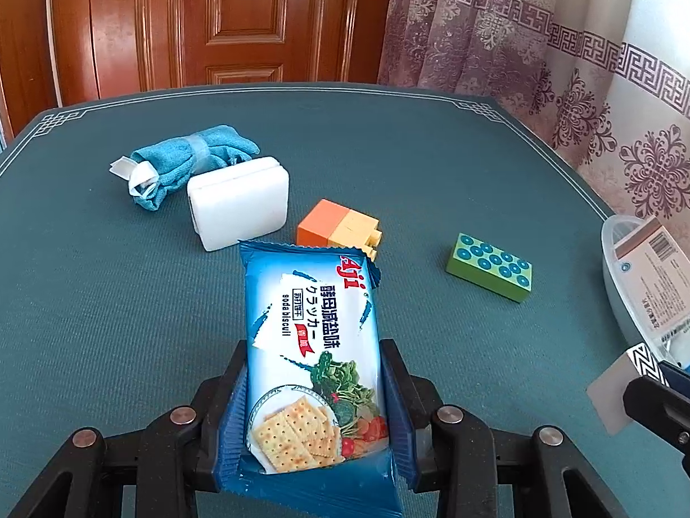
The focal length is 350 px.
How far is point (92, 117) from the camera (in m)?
0.36
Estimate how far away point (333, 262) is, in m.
0.13
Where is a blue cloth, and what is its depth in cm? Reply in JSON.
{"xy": [175, 158], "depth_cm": 22.4}
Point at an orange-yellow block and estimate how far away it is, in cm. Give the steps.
Pixel: (331, 224)
Endpoints: (303, 220), (381, 235)
Size in the image = sqrt((381 - 303)^2 + (235 - 220)^2) = 79 px
Real size ≈ 4.7 cm
Distance = focal length * real size / size in the image = 350 * 4.7 / 79 = 20.8 cm
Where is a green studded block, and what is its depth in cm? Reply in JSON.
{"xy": [478, 262], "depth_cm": 21.0}
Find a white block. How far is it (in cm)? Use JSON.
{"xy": [240, 201], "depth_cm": 20.0}
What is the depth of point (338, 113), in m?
0.39
